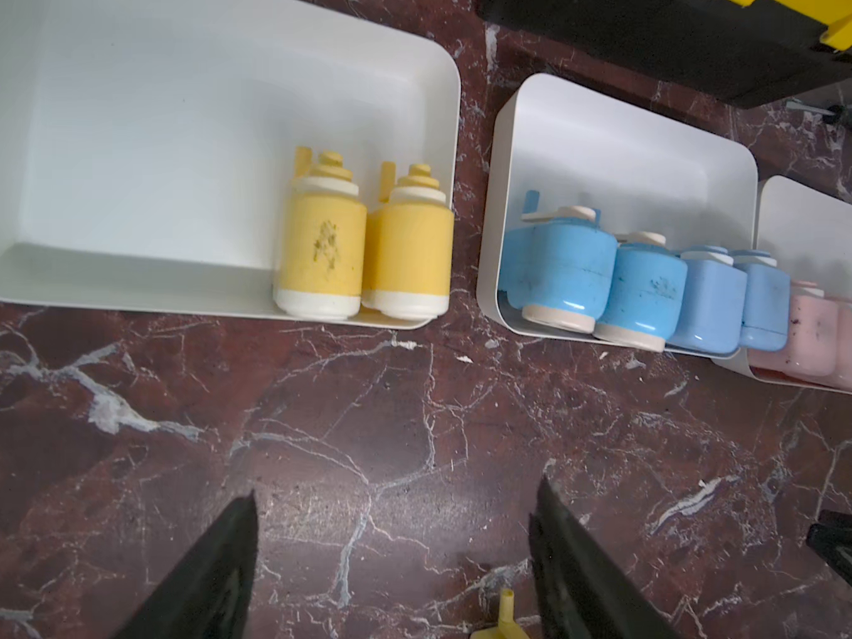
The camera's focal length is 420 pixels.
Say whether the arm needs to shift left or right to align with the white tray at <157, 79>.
left
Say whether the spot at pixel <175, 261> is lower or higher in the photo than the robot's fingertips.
higher
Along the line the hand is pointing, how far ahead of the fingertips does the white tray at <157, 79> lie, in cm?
23.4 cm
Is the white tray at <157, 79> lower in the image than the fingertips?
no
